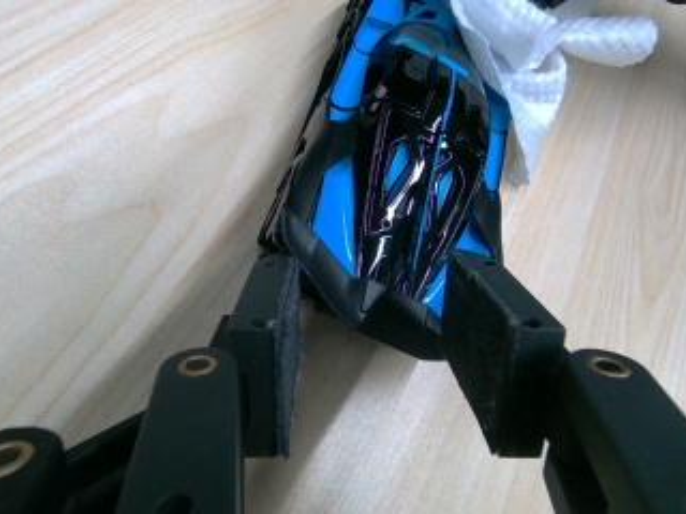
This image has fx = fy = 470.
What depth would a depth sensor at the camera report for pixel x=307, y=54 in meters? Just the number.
0.170
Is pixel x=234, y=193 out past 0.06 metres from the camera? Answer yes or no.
Yes.
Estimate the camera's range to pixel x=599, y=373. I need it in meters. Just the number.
0.067
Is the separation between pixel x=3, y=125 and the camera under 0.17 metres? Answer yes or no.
Yes.
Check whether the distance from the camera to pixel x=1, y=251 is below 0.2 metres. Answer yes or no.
Yes.
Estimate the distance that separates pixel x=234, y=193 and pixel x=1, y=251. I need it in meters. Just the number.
0.060
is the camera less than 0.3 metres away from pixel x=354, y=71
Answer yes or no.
Yes.
